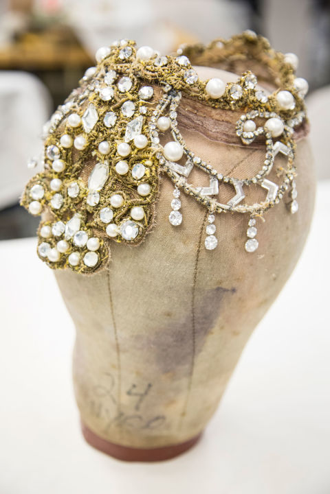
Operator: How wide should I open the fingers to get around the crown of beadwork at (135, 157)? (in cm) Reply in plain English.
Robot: The width of the crown of beadwork at (135, 157) is 22.4 centimetres.
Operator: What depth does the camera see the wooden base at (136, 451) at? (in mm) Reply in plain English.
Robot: The wooden base at (136, 451) sits 688 millimetres from the camera.
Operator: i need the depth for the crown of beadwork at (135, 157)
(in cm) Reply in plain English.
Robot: The z-distance from the camera to the crown of beadwork at (135, 157) is 53.9 centimetres.
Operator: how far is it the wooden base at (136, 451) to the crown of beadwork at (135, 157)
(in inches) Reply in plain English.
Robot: The straight-line distance between the wooden base at (136, 451) and the crown of beadwork at (135, 157) is 11.6 inches.
